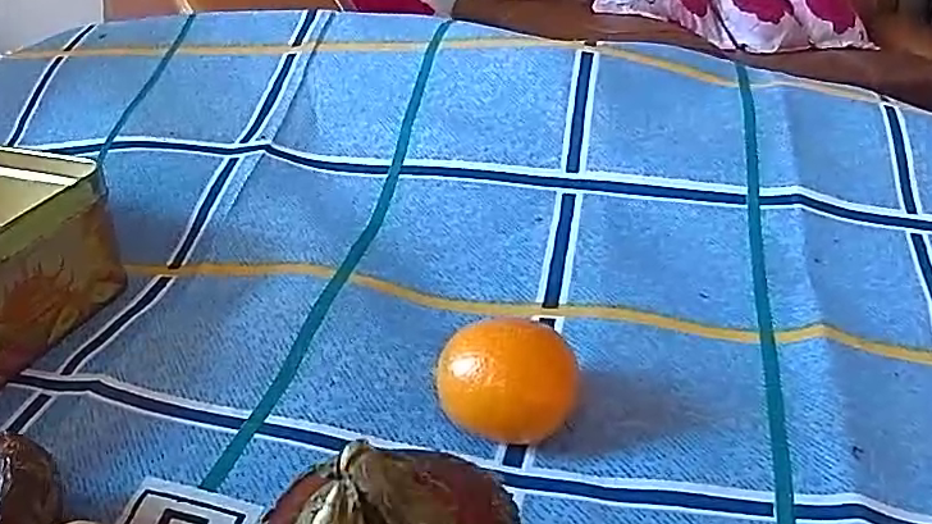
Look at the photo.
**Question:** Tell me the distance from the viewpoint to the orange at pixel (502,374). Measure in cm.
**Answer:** 21.3

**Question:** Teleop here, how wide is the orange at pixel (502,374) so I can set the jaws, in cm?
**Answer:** 4.0

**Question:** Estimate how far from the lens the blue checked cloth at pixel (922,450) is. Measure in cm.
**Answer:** 20.5

